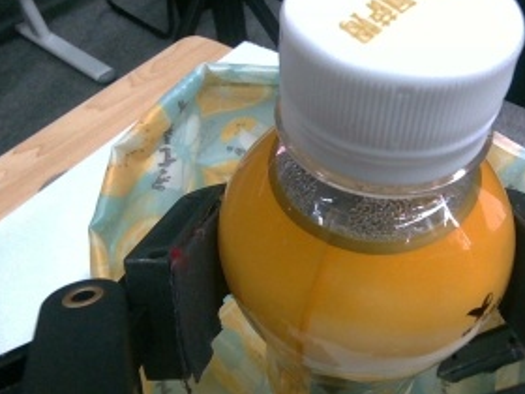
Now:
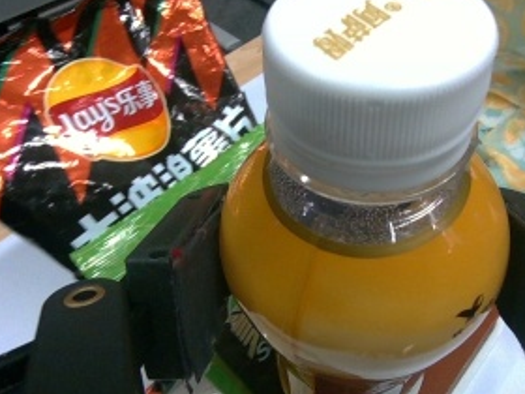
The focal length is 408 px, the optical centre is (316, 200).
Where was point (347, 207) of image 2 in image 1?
moved
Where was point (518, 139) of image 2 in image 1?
hidden
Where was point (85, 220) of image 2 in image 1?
out of view
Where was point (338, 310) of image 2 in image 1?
moved
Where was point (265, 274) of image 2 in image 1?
moved
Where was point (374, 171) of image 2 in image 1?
moved
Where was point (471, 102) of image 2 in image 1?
on the gripper
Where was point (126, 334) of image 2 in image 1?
on the gripper
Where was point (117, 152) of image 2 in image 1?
out of view
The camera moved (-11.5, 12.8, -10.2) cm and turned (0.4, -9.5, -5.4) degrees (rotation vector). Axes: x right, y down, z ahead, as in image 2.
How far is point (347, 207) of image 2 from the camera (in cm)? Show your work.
In image 1: it moved, so can't triangulate
Estimated depth: about 6.6 cm
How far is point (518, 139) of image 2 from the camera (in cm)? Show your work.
In image 1: hidden, so can't triangulate
Estimated depth: about 37.0 cm
